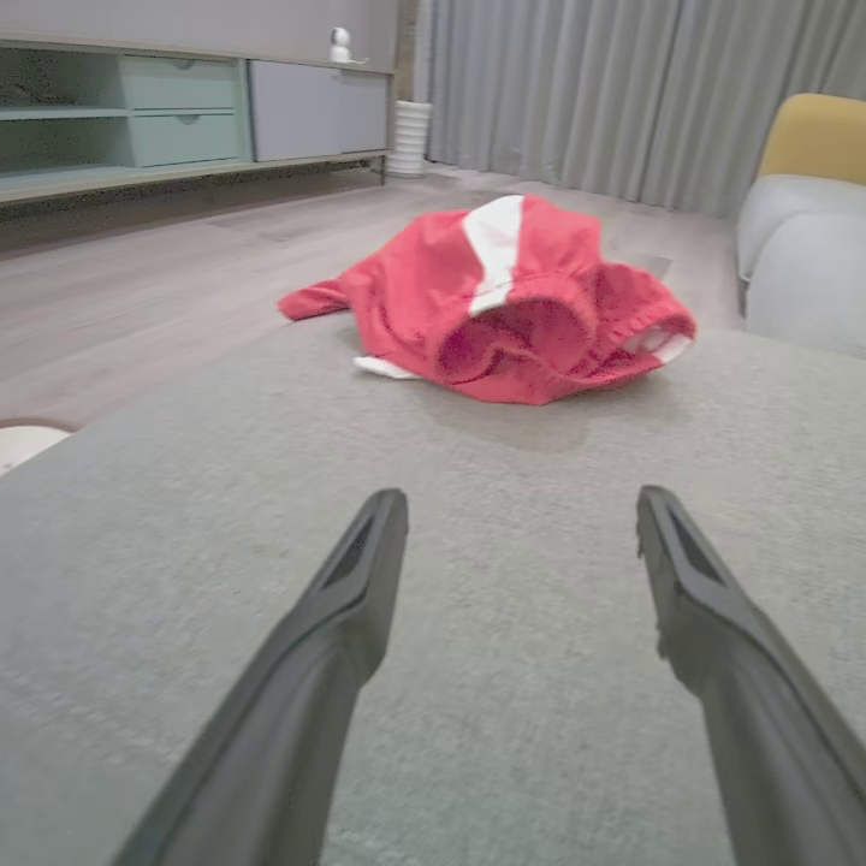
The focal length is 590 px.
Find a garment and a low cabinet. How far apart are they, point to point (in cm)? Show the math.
Garment: at (508, 302), depth ≈ 28.3 cm
Low cabinet: at (52, 110), depth ≈ 144.5 cm
Gap in the image plane ≈ 145.7 cm
Depth gap = 144.5 - 28.3 = 116.2 cm
Total distance = √(gap in the image plane² + depth gap²) = √(145.7² + 116.2²) = 186.4 cm
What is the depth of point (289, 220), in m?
2.11
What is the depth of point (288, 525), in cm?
23.4
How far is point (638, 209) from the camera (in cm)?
337.2
